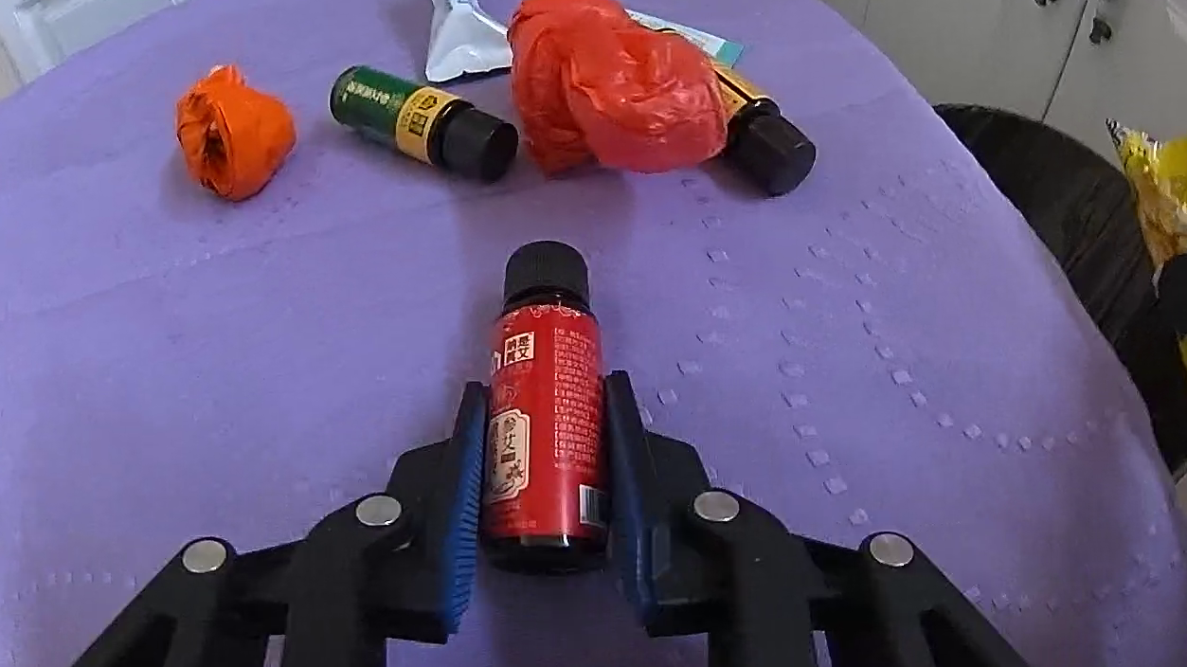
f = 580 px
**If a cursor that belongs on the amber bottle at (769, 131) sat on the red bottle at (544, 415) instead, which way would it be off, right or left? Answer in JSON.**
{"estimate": "left"}

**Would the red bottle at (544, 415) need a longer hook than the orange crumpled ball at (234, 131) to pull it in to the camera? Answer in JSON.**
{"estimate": "no"}

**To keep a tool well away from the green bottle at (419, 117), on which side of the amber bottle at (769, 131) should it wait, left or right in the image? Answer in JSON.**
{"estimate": "right"}

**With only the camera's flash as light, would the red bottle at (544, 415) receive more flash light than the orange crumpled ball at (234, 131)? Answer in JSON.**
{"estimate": "yes"}

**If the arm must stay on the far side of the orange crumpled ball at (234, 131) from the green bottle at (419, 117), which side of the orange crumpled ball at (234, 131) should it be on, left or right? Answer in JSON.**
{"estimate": "left"}

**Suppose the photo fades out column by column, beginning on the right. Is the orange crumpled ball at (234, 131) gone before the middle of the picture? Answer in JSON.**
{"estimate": "no"}

